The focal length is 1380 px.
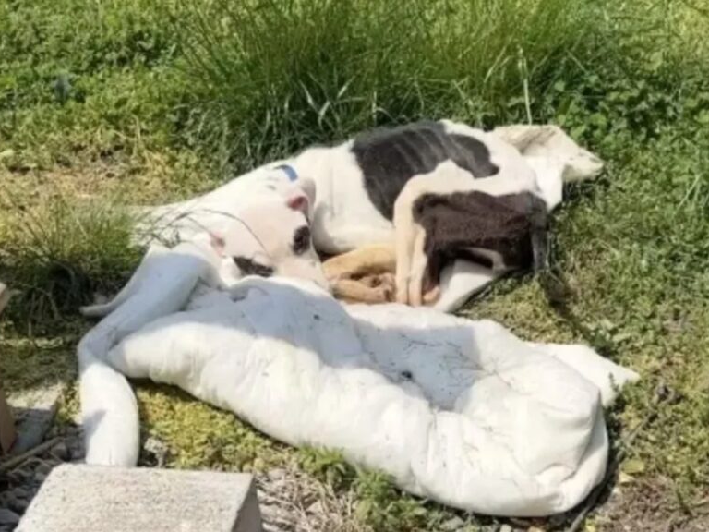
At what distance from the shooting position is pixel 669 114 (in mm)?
5125

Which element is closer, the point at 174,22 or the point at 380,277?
the point at 380,277

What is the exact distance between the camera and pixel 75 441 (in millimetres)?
3811

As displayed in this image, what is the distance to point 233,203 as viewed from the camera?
180 inches

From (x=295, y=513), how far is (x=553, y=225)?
1.57 meters

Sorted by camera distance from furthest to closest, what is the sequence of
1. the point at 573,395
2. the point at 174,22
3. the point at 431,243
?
the point at 174,22, the point at 431,243, the point at 573,395

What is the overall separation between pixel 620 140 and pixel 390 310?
4.24 ft

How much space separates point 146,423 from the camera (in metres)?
3.87

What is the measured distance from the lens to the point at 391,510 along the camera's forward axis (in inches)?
141

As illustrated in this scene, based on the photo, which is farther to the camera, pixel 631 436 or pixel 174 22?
pixel 174 22

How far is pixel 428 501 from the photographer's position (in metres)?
3.64

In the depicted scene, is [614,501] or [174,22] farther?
[174,22]

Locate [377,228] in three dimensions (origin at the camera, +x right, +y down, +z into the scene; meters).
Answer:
(0.08, -0.13, 4.77)

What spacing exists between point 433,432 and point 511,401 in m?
0.25

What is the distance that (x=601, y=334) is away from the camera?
14.1 ft

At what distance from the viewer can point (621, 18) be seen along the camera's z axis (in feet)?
17.9

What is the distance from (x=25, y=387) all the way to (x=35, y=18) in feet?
8.28

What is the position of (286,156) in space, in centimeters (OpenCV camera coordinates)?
(-25, -41, 511)

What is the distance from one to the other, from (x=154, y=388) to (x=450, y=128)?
1570 mm

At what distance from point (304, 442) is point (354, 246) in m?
1.15

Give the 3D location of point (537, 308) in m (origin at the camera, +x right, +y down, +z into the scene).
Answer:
(0.59, 0.14, 4.47)

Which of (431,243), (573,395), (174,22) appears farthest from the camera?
(174,22)

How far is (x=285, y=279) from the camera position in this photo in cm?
429
